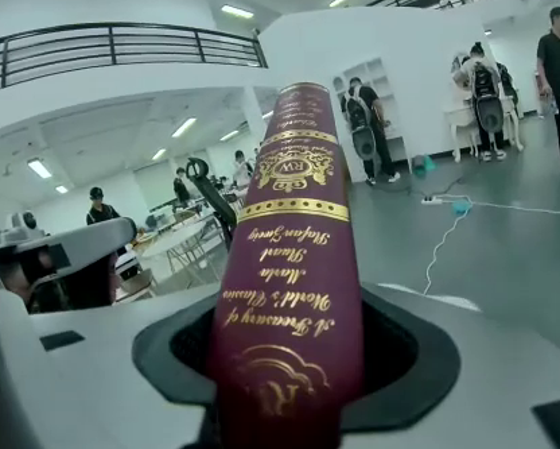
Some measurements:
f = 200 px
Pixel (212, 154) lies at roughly 7.0 m from the camera.
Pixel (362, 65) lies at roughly 2.4 m from the camera.
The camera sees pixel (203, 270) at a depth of 2.3 m.
